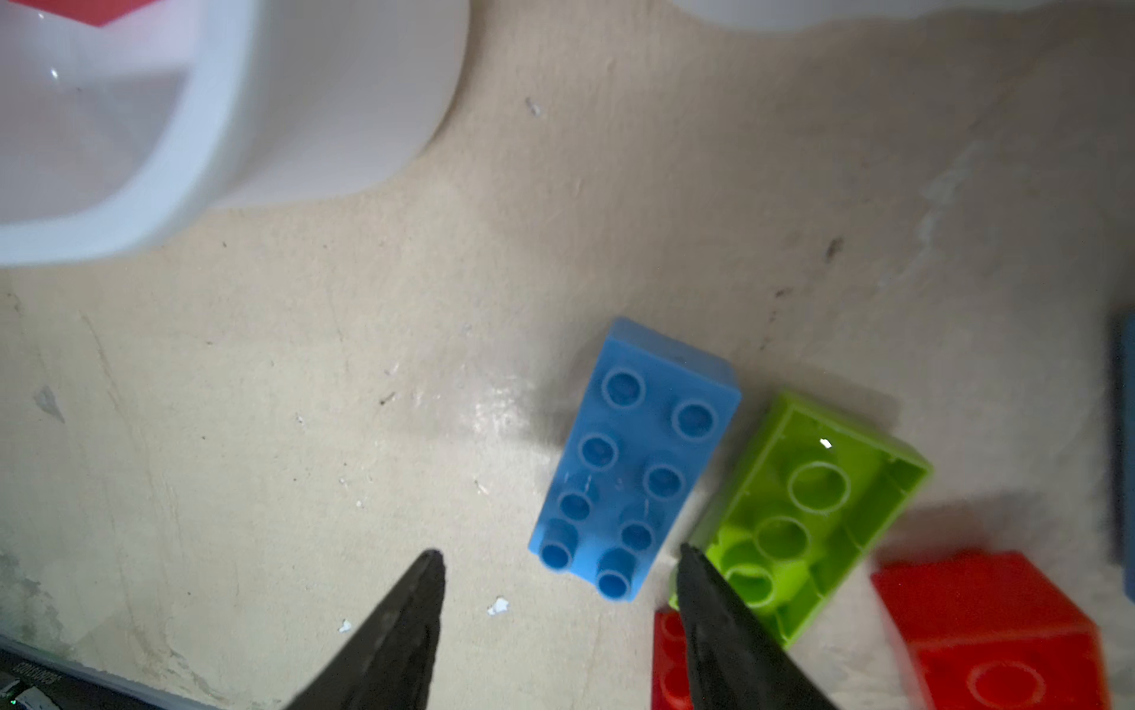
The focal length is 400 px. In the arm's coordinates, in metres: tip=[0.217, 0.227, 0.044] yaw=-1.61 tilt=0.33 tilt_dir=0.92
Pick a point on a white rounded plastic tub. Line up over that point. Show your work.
White rounded plastic tub: at (191, 107)
Where the gripper would land: (567, 544)
Error right in the image ≈ -0.031 m
Error up in the image ≈ 0.086 m
Image right, in the arm's axes = (cos(yaw), sin(yaw)) = (cos(-1.61), sin(-1.61)) = (-0.039, -0.999)
Image up, in the arm's axes = (-sin(yaw), cos(yaw)) = (0.999, -0.039)
Move = error right × image right + error up × image up = -0.031 × (-0.039, -0.999) + 0.086 × (0.999, -0.039) = (0.087, 0.028) m
Goal = tip + move = (0.217, 0.227) + (0.087, 0.028) = (0.304, 0.255) m
Distance to move = √(0.087² + 0.028²) = 0.091 m
Lined up already (within 0.02 m)? 0.091 ≥ 0.02, so no
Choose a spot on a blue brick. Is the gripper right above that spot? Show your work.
Blue brick: at (664, 395)
Where the gripper would land: (567, 544)
Error right in the image ≈ 0.021 m
Error up in the image ≈ 0.041 m
Image right, in the arm's axes = (cos(yaw), sin(yaw)) = (cos(-1.61), sin(-1.61)) = (-0.039, -0.999)
Image up, in the arm's axes = (-sin(yaw), cos(yaw)) = (0.999, -0.039)
Move = error right × image right + error up × image up = 0.021 × (-0.039, -0.999) + 0.041 × (0.999, -0.039) = (0.040, -0.023) m
Goal = tip + move = (0.217, 0.227) + (0.040, -0.023) = (0.257, 0.204) m
Distance to move = √(0.040² + (-0.023)²) = 0.046 m
Lined up (within 0.02 m)? 0.046 ≥ 0.02, so no
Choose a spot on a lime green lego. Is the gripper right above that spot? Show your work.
Lime green lego: at (825, 481)
Where the gripper would land: (567, 544)
Error right in the image ≈ 0.059 m
Error up in the image ≈ 0.020 m
Image right, in the arm's axes = (cos(yaw), sin(yaw)) = (cos(-1.61), sin(-1.61)) = (-0.039, -0.999)
Image up, in the arm's axes = (-sin(yaw), cos(yaw)) = (0.999, -0.039)
Move = error right × image right + error up × image up = 0.059 × (-0.039, -0.999) + 0.020 × (0.999, -0.039) = (0.018, -0.060) m
Goal = tip + move = (0.217, 0.227) + (0.018, -0.060) = (0.235, 0.167) m
Distance to move = √(0.018² + (-0.060)²) = 0.063 m
Lined up (within 0.02 m)? 0.063 ≥ 0.02, so no
